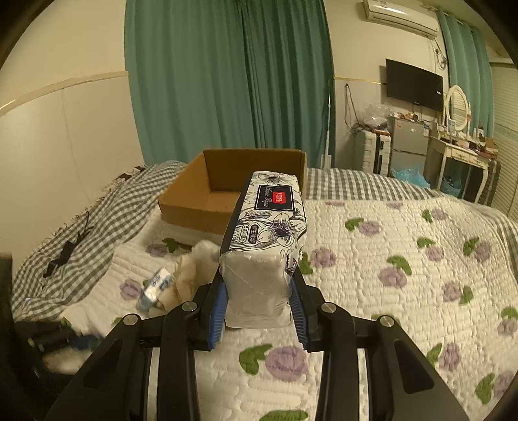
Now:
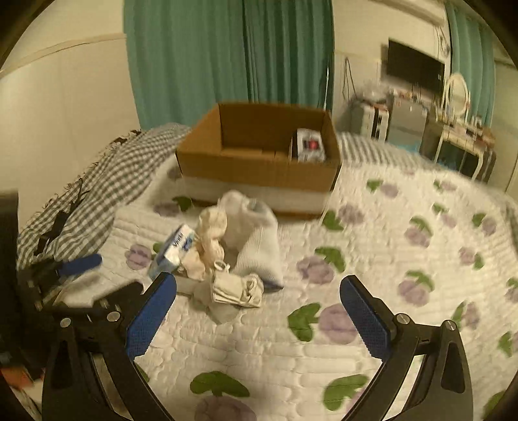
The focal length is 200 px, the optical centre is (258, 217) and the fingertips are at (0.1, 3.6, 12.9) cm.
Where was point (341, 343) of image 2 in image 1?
[283, 380]
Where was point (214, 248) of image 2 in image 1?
[185, 290]
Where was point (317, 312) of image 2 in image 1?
[266, 351]
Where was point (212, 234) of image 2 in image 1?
[183, 278]
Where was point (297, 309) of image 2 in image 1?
[249, 347]
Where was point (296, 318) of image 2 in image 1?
[247, 355]
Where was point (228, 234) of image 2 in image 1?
[199, 277]
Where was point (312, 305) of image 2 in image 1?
[265, 345]
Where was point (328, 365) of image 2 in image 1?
[268, 397]
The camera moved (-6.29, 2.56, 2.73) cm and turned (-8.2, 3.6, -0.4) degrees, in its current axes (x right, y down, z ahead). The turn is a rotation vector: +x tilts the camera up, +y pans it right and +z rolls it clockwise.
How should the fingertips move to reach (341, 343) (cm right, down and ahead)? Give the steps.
Same point in image 1: (283, 380)
Lens distortion: too large to triangulate
Estimated depth ~ 15.1 cm
Right of the camera ~ 7.9 cm
Down from the camera ~ 12.0 cm
From the fingertips = (right, down, depth) - fingertips = (7.9, 12.0, 15.1) - (0.1, 3.6, 12.9) = (7.8, 8.4, 2.2) cm
Between the fingers? no
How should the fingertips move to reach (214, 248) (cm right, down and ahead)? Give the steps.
Same point in image 1: (185, 290)
Lens distortion: too large to triangulate
Estimated depth ~ 21.0 cm
Right of the camera ~ -4.7 cm
Down from the camera ~ 3.4 cm
From the fingertips = (right, down, depth) - fingertips = (-4.7, 3.4, 21.0) - (0.1, 3.6, 12.9) = (-4.8, -0.2, 8.1) cm
Between the fingers? no
